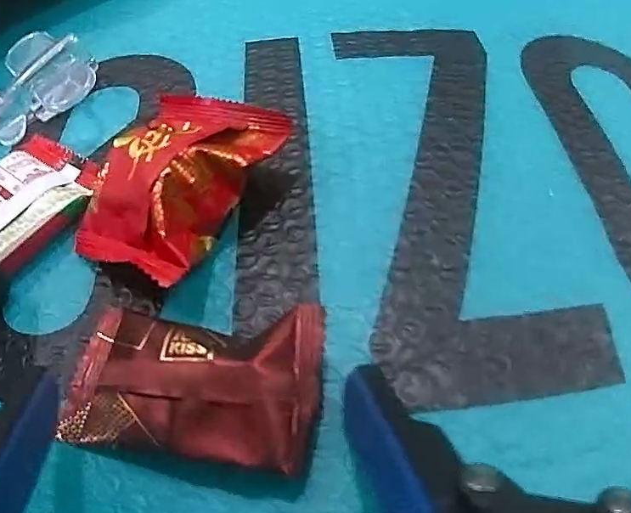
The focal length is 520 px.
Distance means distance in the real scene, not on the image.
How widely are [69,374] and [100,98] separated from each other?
13.3 centimetres

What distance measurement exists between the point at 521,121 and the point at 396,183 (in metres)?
0.07

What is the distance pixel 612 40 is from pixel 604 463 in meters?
0.22

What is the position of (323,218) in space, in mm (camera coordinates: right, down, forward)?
(3, -12, 166)

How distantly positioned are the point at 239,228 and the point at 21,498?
10.6cm

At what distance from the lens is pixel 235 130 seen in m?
0.16

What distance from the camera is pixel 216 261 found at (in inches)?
6.18

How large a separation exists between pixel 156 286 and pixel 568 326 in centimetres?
12.3

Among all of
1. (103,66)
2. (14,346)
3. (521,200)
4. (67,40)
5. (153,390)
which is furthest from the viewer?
(103,66)

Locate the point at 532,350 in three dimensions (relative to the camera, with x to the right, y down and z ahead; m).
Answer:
(0.061, 0.026, 0.136)

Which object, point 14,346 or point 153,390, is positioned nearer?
point 153,390

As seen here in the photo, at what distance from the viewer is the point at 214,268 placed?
0.15 meters

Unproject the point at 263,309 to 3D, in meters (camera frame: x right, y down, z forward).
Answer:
(-0.014, 0.015, 0.146)

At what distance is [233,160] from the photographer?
0.500 ft

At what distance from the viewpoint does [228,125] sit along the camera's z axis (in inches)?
6.17

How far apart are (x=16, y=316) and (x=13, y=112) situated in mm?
103

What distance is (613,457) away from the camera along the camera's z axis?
0.12 meters

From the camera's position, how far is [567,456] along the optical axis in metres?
0.12

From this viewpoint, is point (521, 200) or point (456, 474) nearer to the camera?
point (456, 474)

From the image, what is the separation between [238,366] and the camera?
0.396 feet

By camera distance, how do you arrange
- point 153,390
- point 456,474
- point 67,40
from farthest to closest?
point 67,40 → point 153,390 → point 456,474

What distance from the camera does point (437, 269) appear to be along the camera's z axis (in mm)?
153
